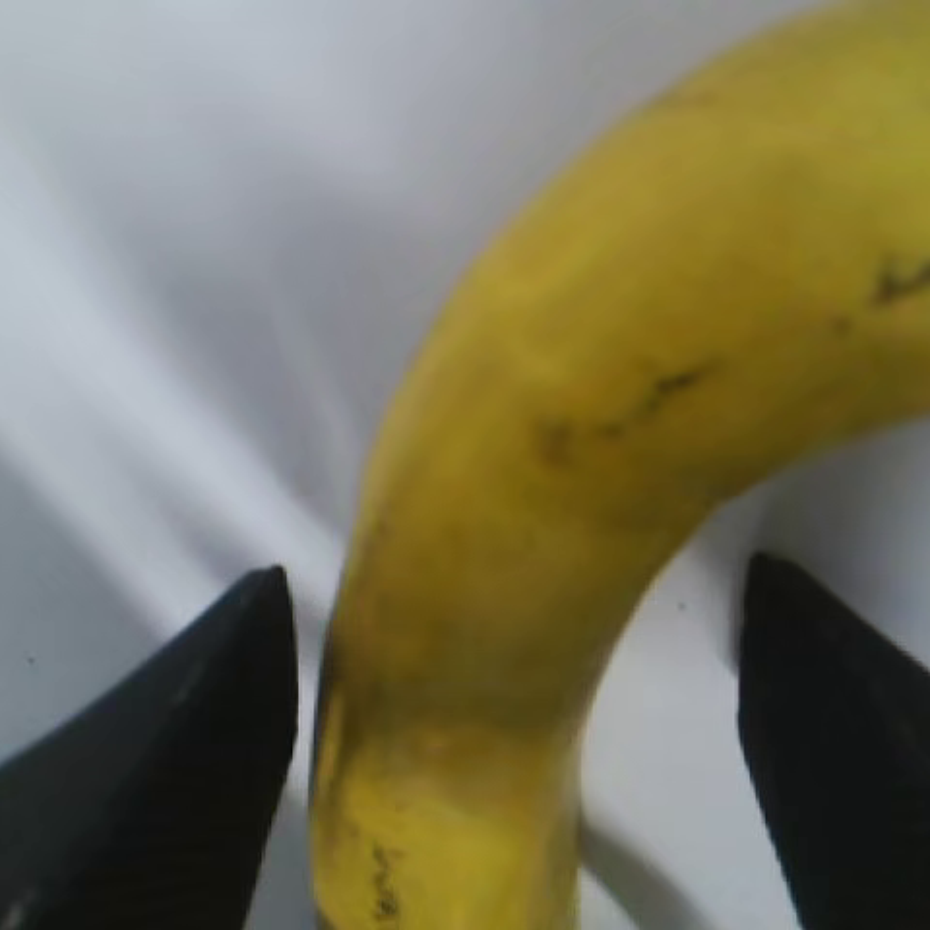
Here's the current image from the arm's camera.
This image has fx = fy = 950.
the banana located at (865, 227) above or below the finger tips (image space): above
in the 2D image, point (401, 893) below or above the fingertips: below
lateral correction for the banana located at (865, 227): right
